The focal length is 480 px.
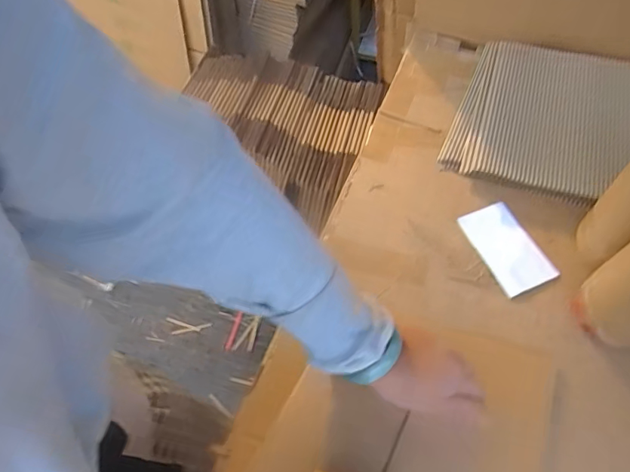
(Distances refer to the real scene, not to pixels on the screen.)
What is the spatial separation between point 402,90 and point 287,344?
1.531 feet

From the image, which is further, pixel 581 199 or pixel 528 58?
pixel 528 58

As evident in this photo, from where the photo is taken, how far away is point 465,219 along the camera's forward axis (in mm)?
636

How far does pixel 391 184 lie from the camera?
69.3cm

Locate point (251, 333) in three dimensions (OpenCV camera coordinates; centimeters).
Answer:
(-18.2, 28.2, 141.2)

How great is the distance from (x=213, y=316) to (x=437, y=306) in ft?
3.216

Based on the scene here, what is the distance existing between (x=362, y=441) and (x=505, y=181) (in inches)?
16.69

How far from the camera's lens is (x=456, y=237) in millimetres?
629

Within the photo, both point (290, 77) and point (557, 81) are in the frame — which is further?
point (290, 77)

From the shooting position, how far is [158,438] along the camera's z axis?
18.08 inches

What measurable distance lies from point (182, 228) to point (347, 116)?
0.877m

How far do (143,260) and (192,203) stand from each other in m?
0.050

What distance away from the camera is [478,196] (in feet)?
2.172

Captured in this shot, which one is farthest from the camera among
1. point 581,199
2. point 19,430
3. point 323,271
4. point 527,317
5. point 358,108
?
point 358,108

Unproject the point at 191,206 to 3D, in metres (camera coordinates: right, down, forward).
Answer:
(-0.068, -0.016, 0.273)

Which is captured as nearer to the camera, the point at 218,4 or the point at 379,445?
the point at 379,445

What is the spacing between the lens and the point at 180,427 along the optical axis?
498mm

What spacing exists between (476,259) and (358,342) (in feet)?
1.013

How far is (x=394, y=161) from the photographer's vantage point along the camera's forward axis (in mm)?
714

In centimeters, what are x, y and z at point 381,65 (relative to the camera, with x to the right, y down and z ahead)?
(15.5, -39.9, 111.6)

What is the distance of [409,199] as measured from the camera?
676mm

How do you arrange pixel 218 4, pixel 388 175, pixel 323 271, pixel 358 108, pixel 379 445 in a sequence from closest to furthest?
1. pixel 323 271
2. pixel 379 445
3. pixel 388 175
4. pixel 358 108
5. pixel 218 4

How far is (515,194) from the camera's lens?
0.649m
